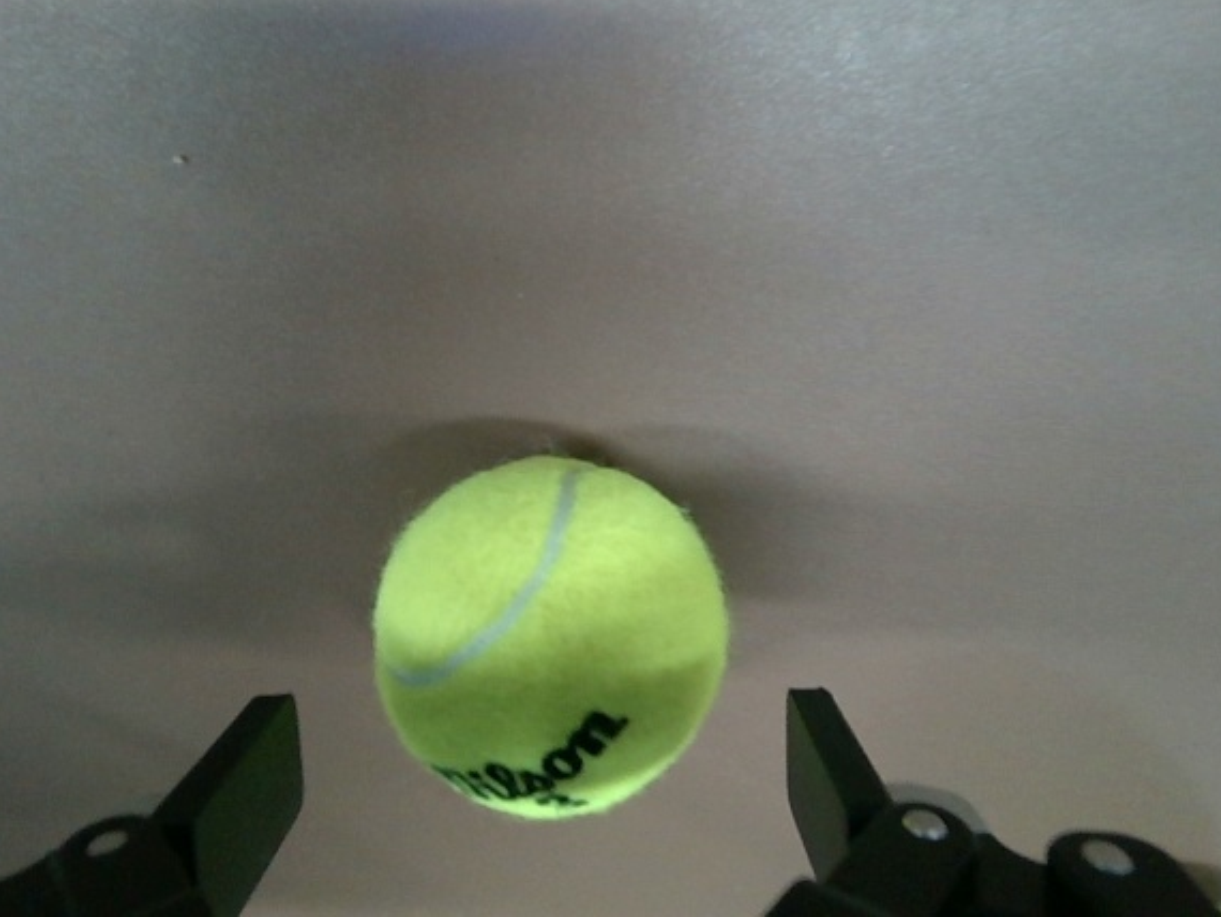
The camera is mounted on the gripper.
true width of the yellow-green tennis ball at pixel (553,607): 0.066 metres
